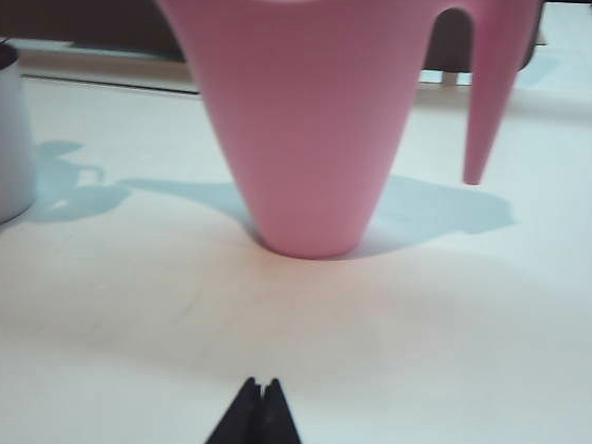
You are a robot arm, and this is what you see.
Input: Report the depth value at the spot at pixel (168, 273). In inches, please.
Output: It's about 13.6 inches away.
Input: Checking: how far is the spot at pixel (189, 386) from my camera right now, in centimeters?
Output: Around 26.6 centimeters.
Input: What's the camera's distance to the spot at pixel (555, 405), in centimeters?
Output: Maybe 25.0 centimeters.
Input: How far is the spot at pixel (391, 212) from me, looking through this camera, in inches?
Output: I'd estimate 16.0 inches.
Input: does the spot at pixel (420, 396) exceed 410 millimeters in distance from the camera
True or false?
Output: False.
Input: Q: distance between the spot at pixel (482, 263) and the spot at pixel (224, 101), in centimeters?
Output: I get 21.6 centimeters.
